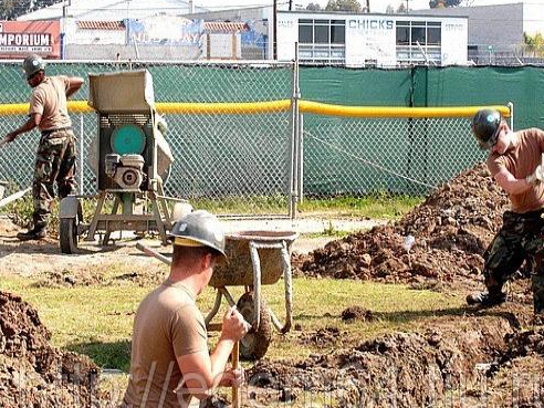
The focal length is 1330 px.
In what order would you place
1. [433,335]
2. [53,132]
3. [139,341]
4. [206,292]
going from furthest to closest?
[53,132]
[206,292]
[433,335]
[139,341]

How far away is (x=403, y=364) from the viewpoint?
29.7ft

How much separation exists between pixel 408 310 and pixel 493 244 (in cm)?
98

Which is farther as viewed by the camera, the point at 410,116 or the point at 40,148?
the point at 410,116

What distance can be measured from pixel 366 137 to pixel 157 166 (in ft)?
22.7

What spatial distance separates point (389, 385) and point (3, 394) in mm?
2646

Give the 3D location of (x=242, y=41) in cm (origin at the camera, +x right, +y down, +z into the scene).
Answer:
(-166, -919, 7531)

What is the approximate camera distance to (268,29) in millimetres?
76610

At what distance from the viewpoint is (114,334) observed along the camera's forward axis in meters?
10.6

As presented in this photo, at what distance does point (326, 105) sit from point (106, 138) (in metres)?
5.53

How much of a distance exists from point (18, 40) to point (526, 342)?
59305mm

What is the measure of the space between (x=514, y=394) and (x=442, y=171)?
1285 cm

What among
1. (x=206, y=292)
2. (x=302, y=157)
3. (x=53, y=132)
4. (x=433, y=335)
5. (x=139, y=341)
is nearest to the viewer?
(x=139, y=341)

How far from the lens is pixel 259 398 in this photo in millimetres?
8272

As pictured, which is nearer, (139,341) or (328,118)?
(139,341)

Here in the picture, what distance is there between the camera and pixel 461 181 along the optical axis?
52.6ft

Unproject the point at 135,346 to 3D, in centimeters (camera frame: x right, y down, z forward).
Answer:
(-57, 59, 551)

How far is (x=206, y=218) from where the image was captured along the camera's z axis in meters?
5.52

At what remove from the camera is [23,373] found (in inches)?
306

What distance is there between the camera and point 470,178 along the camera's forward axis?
16081mm

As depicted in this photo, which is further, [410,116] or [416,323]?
[410,116]

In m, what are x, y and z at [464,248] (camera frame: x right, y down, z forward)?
(2.14, 0.49, 14.73)

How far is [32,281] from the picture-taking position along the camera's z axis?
13.5 meters
